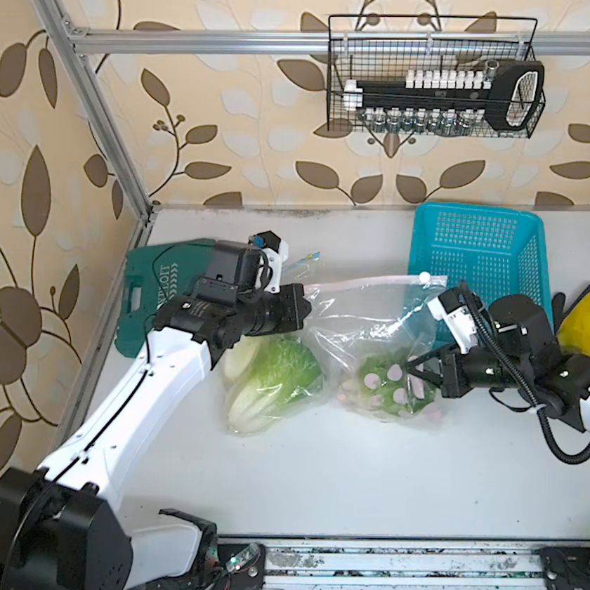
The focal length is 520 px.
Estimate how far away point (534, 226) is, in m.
1.063
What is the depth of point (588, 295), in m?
1.023
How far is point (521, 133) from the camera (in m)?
0.908
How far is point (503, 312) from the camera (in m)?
0.651
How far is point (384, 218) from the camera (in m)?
1.225
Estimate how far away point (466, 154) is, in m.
1.151
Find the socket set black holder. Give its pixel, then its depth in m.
(508, 94), 0.849 m
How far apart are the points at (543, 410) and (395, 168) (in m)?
0.707
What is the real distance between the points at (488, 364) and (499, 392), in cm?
4.9
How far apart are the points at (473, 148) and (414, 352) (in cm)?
55.4
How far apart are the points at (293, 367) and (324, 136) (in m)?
0.510
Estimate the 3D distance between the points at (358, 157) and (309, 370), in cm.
51.2
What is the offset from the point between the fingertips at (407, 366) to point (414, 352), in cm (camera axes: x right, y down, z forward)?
1.0, -2.3, -1.0
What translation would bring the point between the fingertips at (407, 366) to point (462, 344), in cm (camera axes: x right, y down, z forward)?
6.9, -4.6, -7.3
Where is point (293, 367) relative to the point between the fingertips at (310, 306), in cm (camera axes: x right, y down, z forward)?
-3.2, 10.5, 3.9
